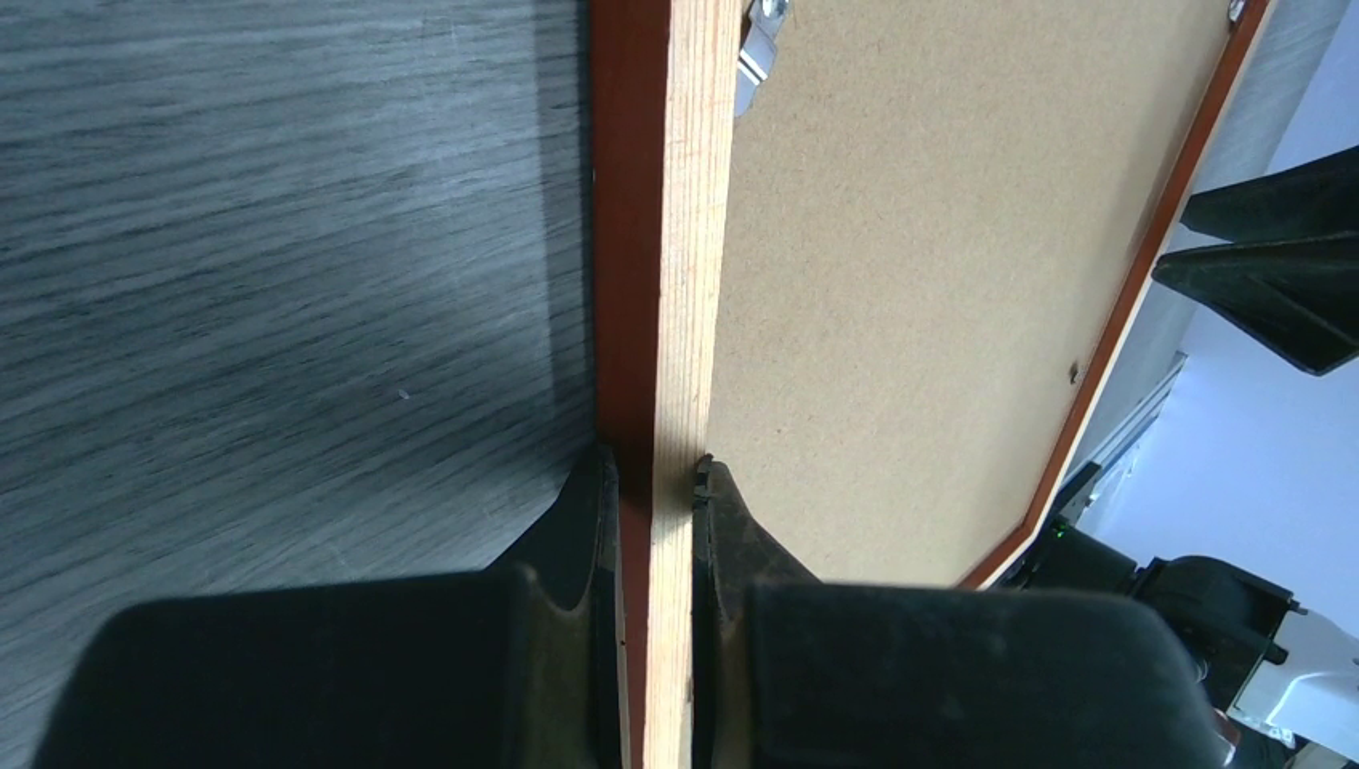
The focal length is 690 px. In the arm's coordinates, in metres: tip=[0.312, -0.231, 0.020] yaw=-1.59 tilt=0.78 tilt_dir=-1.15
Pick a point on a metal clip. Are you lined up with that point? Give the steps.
Metal clip: at (766, 48)
Going straight down, the gripper lands at: (633, 447)
Error right in the image ≈ 0.028 m
Error up in the image ≈ 0.080 m
Image right, in the arm's axes = (cos(yaw), sin(yaw)) = (cos(-1.59), sin(-1.59)) = (-0.019, -1.000)
Image up, in the arm's axes = (-sin(yaw), cos(yaw)) = (1.000, -0.019)
Move = error right × image right + error up × image up = 0.028 × (-0.019, -1.000) + 0.080 × (1.000, -0.019) = (0.079, -0.030) m
Target = tip + move = (0.312, -0.231) + (0.079, -0.030) = (0.391, -0.261) m
Length of the move = √(0.079² + (-0.030)²) = 0.085 m
Lined up (within 0.02 m)? 0.085 ≥ 0.02, so no
